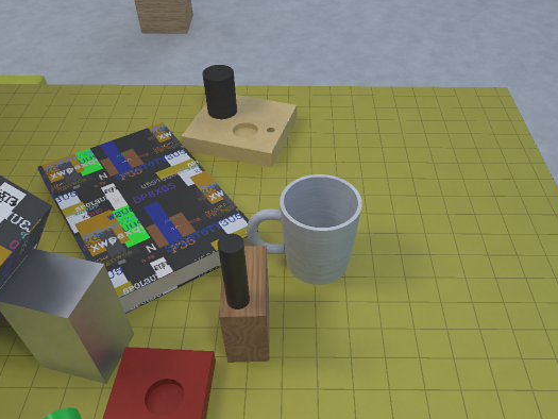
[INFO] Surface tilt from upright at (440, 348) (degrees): 90 degrees
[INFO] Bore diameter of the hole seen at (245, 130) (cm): 3.1 cm
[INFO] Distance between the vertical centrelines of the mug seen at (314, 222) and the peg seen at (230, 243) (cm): 12.0 cm
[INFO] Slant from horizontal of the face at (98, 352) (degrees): 90 degrees
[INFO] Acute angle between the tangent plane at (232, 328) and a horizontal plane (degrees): 90 degrees
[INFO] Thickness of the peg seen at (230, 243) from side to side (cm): 1.8 cm
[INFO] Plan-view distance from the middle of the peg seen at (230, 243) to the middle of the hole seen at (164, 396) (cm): 8.0 cm
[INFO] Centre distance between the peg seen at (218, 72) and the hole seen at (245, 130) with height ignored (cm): 5.2 cm
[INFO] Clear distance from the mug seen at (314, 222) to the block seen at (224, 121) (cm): 12.1 cm
